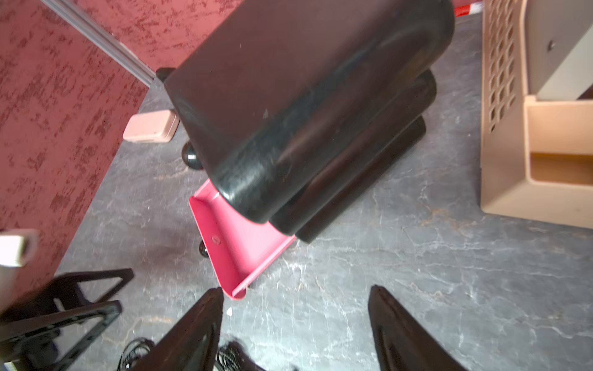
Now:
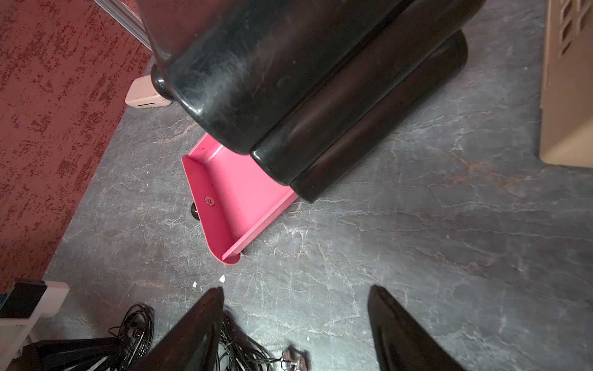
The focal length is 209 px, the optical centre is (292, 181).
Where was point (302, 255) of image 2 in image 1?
[302, 287]
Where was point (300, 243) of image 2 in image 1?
[299, 277]
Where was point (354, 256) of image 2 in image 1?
[346, 288]
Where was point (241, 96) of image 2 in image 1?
[268, 193]
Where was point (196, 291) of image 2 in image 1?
hidden
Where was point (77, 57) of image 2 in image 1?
[74, 95]
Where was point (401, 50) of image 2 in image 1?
[376, 141]
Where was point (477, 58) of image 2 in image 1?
[434, 123]
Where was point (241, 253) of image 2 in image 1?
[247, 287]
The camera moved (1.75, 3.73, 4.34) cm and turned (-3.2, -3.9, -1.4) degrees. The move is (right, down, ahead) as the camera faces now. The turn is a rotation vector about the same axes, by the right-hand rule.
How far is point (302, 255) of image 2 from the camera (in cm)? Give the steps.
Match in image 1: (302, 287)
Lens distortion: small, but non-square pixels can throw off triangulation
Depth by eye ~ 23.5 cm
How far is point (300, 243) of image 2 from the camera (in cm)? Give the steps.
Match in image 1: (299, 277)
Lens distortion: small, but non-square pixels can throw off triangulation
Depth by eye ~ 24.0 cm
